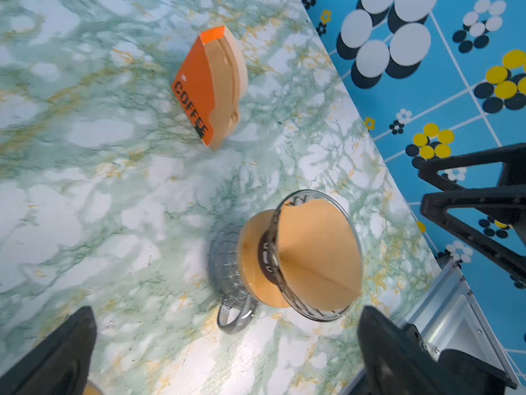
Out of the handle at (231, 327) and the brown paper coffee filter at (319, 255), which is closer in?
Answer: the brown paper coffee filter
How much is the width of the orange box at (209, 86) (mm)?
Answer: 113mm
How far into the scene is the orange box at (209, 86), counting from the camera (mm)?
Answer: 365mm
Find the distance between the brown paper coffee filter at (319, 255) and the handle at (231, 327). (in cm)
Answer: 14.8cm
